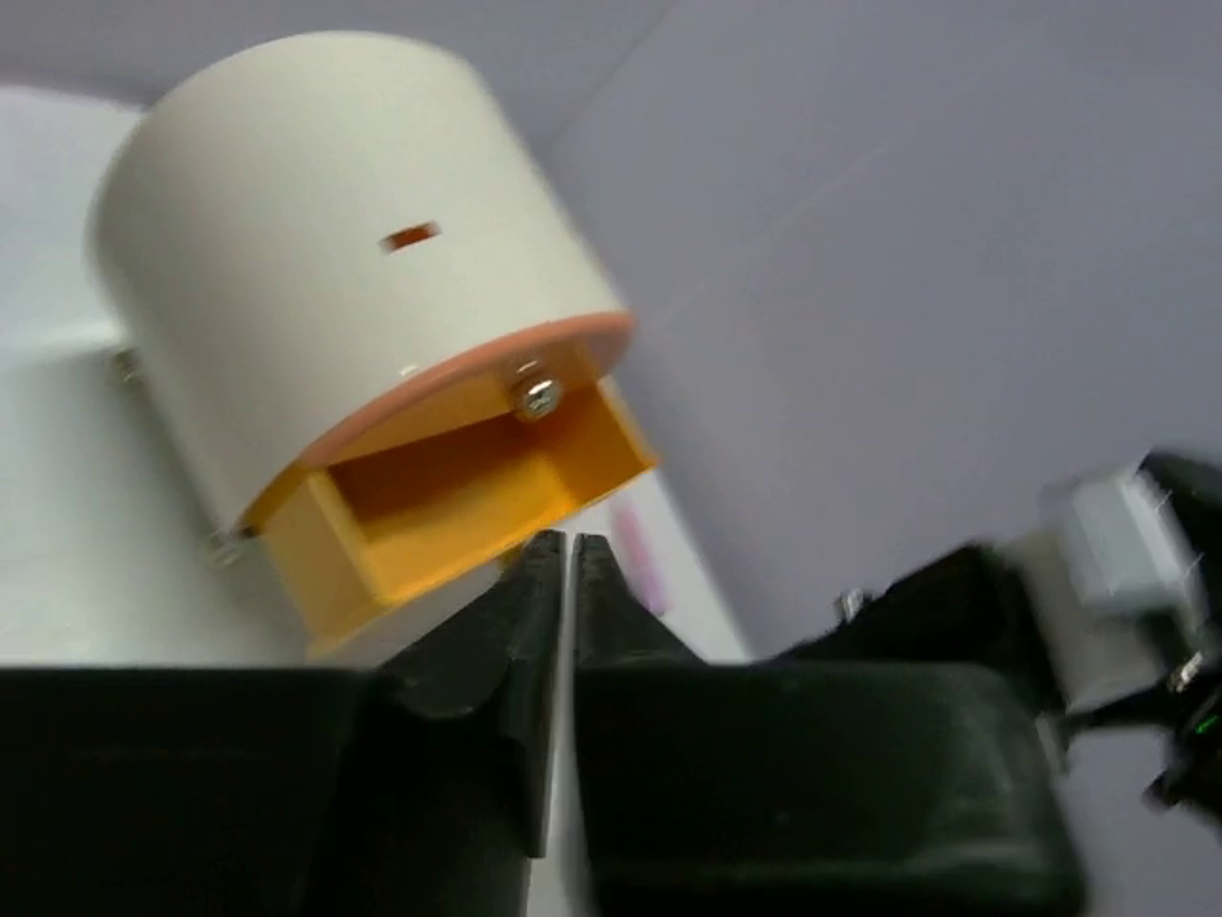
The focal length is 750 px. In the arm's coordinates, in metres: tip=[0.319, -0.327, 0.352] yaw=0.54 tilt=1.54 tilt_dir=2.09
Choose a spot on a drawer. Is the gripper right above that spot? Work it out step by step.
Drawer: pixel (440, 507)
Where the gripper would land: (114, 826)
Offset right in the picture ≈ 0.093 m
Offset up in the picture ≈ 0.174 m
Picture right, in the arm's axes = (cos(yaw), sin(yaw)) = (cos(0.54), sin(0.54)) = (0.858, 0.514)
Picture up, in the arm's axes = (-sin(yaw), cos(yaw)) = (-0.514, 0.858)
Move = offset right · picture right + offset up · picture up = 0.093 · (0.858, 0.514) + 0.174 · (-0.514, 0.858) = (-0.010, 0.197) m
New position = tip + move = (0.319, -0.327) + (-0.010, 0.197) = (0.309, -0.130) m
Length of the move = √((-0.010)² + 0.197²) = 0.197 m
Lined up (within 0.02 m)? 0.197 ≥ 0.02, so no
